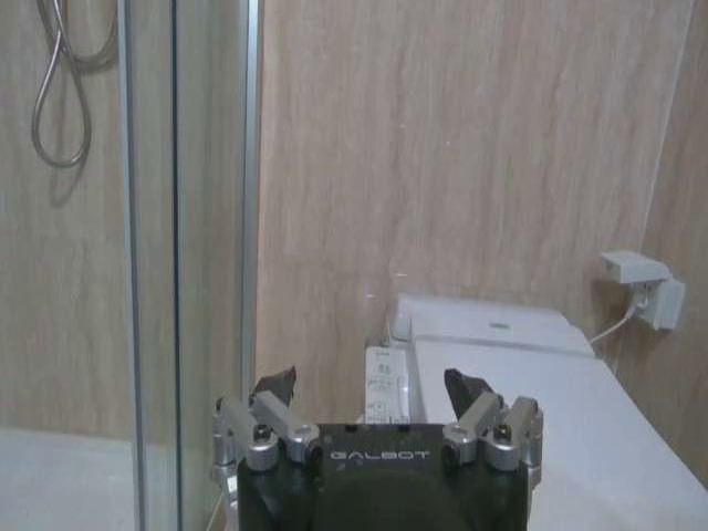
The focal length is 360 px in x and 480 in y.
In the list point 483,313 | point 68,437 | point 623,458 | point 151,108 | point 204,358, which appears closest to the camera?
point 623,458

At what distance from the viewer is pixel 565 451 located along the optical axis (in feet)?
1.676

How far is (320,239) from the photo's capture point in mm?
1001

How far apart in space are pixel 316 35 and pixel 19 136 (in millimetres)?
794

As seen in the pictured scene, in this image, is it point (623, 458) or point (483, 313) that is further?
point (483, 313)

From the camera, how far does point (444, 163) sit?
3.196 ft

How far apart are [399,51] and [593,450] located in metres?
0.775

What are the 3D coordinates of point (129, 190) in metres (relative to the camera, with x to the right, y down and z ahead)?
(-0.352, -0.095, 0.559)

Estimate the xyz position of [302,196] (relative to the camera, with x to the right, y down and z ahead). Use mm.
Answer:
(-148, -155, 983)

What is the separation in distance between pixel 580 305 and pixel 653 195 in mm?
290

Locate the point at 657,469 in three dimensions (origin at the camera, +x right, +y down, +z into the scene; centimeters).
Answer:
(41.5, 20.3, 49.5)

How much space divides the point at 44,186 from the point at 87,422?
1.679 ft

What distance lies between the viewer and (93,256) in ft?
3.239

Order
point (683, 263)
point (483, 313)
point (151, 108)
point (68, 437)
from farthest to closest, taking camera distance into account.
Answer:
point (68, 437)
point (683, 263)
point (483, 313)
point (151, 108)

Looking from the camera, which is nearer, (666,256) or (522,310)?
(522,310)

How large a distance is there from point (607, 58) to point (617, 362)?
2.121 feet

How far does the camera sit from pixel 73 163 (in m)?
0.948

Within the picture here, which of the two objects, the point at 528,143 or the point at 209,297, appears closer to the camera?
the point at 209,297

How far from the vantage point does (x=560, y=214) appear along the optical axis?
3.284 ft

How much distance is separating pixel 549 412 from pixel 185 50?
2.565 ft

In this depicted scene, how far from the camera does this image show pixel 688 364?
859mm

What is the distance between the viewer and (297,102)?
3.107 feet

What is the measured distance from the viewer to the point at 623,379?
1056mm
